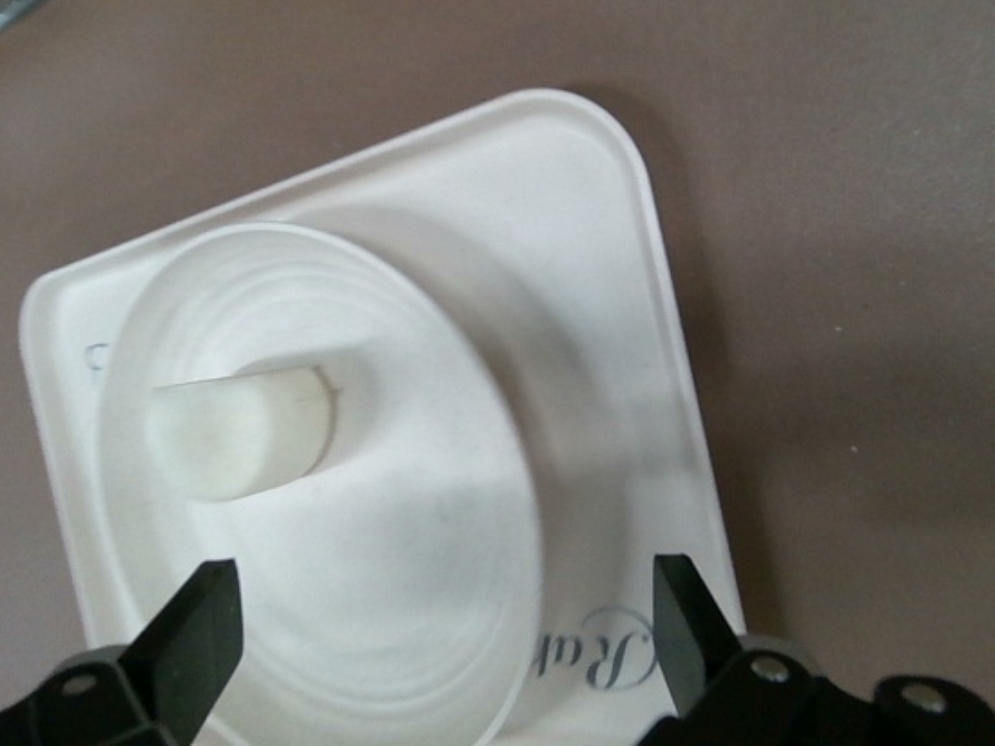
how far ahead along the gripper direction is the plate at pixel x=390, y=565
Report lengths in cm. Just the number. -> 9.1
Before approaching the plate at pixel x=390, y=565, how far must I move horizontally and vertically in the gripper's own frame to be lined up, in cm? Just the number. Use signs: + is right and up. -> -2.7, -4.4
